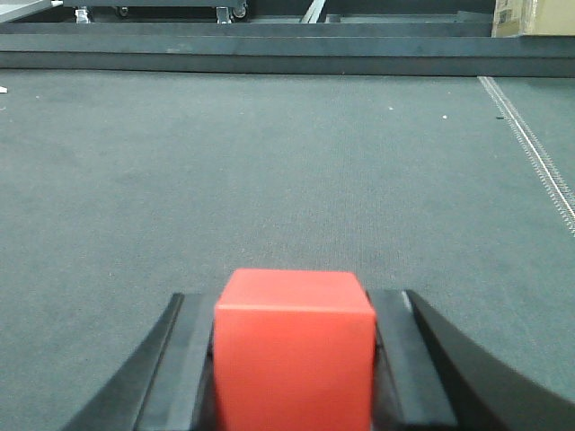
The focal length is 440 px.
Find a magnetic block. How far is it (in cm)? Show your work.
Pixel: (294, 331)
Endpoints: (214, 350), (374, 350)
Span in the image = 374 - 214 = 160 px
Actual span ~ 3.4 cm
Distance = focal length * actual span / span in the image = 440 * 3.4 / 160 = 9.3 cm
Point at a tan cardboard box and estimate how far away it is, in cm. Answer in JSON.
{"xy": [517, 17], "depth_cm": 89.3}
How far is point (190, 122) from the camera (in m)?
0.783
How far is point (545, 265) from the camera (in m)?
0.463
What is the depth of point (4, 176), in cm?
64.7
